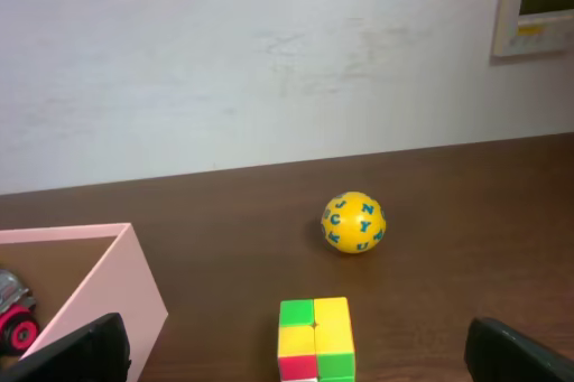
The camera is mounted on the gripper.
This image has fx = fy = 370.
If you spun the picture half a turn, which of the colour cube seen at (316, 345) or the ball would sit higher in the frame?
the colour cube
In pixel coordinates where y counts downward from the top row, which of the ball or the colour cube seen at (316, 345) has the smaller y value?
the ball
Using a depth slice that isolates whichever of the colour cube seen at (316, 345) and the ball is nearer, would the slice exclude the ball?
yes
With depth measured from the camera, does `depth(the colour cube seen at (316, 345)) < depth(the ball)` hold?
yes
